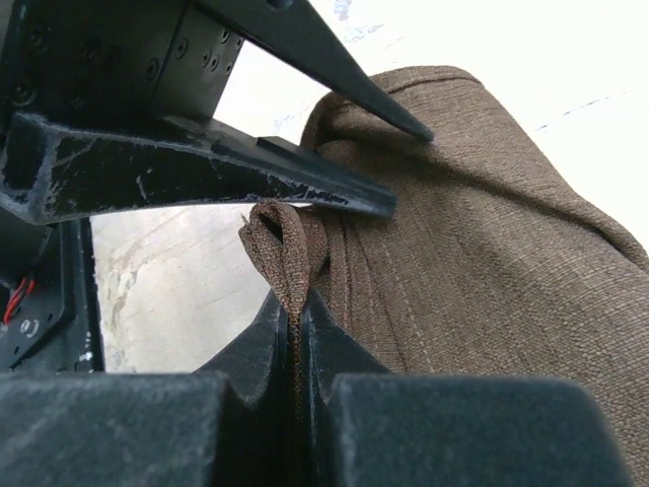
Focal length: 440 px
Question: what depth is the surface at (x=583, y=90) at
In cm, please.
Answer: 17.7 cm

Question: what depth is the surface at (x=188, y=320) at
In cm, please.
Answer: 24.2 cm

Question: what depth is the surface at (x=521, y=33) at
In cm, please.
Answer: 20.4 cm

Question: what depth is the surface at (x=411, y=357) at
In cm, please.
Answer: 14.9 cm

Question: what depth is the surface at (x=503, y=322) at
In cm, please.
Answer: 14.3 cm

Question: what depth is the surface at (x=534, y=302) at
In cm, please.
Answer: 13.9 cm

